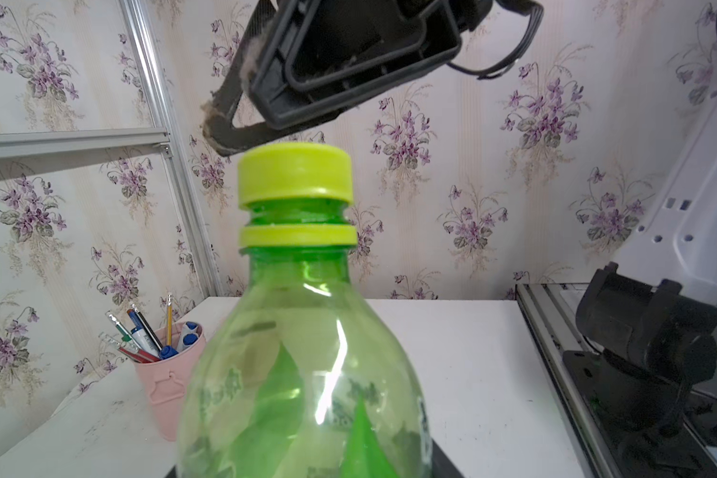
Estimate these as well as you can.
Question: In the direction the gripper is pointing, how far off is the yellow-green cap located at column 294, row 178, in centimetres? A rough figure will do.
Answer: 1

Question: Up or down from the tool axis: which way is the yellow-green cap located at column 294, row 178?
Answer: up

